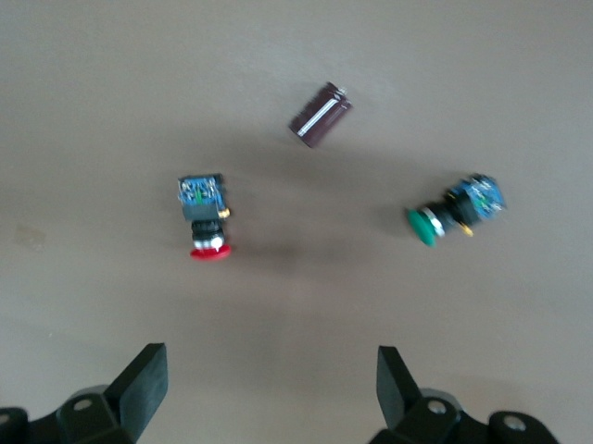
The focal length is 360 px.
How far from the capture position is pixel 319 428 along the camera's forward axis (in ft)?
1.421

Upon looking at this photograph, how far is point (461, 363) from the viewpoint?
40.3 centimetres

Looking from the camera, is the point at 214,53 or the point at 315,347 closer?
the point at 214,53

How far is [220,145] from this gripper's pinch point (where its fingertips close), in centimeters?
22.4

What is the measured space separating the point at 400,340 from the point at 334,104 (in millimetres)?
262

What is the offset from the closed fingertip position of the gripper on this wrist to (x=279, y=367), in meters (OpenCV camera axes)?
(-0.011, 0.105, 0.243)

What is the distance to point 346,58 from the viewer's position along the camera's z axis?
0.310 meters

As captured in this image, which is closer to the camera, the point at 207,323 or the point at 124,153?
the point at 124,153

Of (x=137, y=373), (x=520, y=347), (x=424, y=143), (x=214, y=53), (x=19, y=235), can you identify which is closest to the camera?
(x=137, y=373)

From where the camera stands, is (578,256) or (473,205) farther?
(578,256)

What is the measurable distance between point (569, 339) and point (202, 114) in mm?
454

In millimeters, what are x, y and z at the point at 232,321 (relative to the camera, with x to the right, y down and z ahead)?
(-73, 107, 390)

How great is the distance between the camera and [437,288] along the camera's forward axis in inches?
14.77

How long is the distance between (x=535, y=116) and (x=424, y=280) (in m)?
0.185

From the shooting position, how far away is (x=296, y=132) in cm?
30.9

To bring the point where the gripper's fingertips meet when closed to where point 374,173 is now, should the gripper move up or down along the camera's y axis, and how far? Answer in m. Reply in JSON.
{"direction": "up", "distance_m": 0.107}

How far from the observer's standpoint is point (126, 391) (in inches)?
4.51

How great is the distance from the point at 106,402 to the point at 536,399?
48.0 cm

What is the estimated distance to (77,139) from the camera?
0.333 metres

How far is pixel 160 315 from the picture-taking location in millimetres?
389

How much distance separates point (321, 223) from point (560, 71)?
25.0 cm

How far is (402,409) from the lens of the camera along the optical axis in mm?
114

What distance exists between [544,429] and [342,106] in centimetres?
26.2

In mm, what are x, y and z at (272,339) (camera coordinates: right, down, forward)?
(-29, 128, 396)

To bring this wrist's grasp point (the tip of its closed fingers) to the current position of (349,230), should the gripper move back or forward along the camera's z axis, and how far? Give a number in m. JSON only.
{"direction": "forward", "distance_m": 0.193}

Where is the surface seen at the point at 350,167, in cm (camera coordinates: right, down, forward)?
(4.9, -5.3, 33.9)

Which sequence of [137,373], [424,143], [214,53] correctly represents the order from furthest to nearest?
[424,143]
[214,53]
[137,373]
